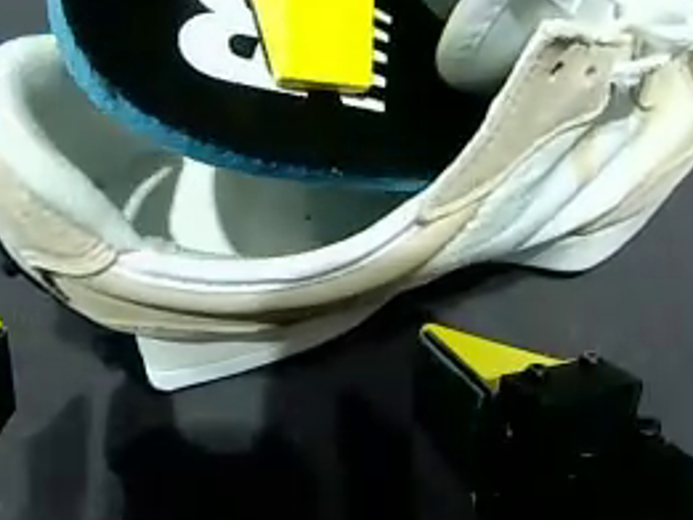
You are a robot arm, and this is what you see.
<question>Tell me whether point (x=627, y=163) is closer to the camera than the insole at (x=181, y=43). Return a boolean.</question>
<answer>false</answer>
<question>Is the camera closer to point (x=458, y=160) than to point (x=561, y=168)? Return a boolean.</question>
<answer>true</answer>
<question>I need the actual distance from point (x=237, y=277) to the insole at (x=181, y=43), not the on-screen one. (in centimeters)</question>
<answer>around 4.8 centimetres</answer>
